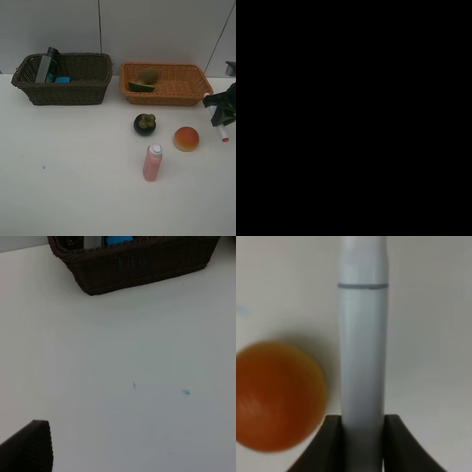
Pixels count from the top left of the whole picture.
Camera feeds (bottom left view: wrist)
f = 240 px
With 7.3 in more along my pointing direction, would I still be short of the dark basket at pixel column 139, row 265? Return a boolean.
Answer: True
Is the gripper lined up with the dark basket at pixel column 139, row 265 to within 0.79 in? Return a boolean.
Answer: False
